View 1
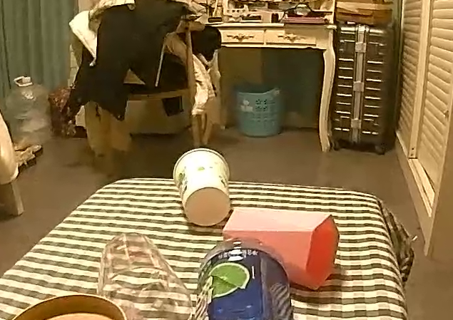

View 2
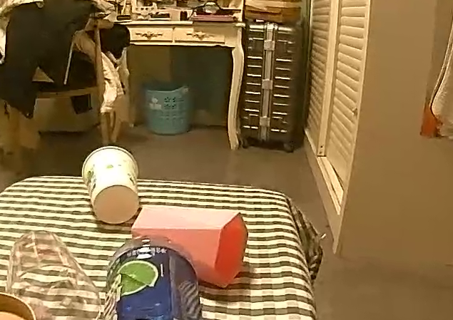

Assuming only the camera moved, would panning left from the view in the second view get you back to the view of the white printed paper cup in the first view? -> Yes
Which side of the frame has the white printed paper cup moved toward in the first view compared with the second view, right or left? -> Right
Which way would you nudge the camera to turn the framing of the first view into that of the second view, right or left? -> Right
